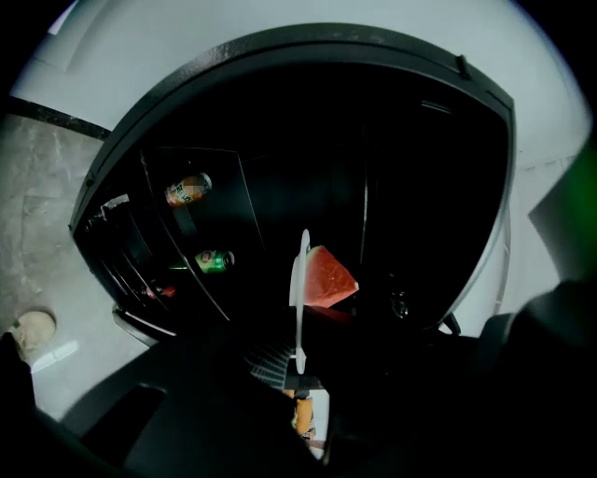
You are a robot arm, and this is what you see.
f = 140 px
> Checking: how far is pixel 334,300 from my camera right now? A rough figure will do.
approximately 13 cm
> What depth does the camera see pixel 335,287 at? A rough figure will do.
approximately 14 cm
